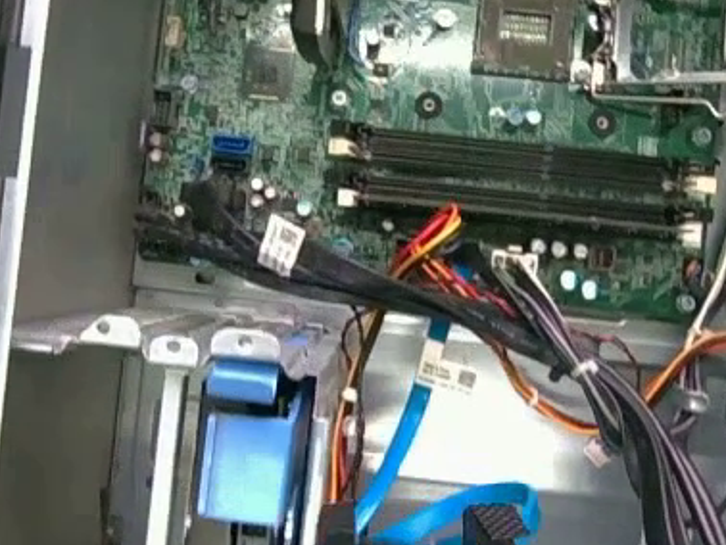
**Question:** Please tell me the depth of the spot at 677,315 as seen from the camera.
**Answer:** 328 mm, roughly.

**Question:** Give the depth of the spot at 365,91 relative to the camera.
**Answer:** Looks like 330 mm.

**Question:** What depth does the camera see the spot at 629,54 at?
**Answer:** Its depth is about 317 mm.

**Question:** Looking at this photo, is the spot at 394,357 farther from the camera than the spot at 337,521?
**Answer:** Yes.

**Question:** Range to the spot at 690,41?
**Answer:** It's about 325 mm away.

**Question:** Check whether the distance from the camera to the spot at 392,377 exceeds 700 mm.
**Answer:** No.

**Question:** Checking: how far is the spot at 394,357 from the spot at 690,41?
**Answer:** Roughly 189 mm in a straight line.

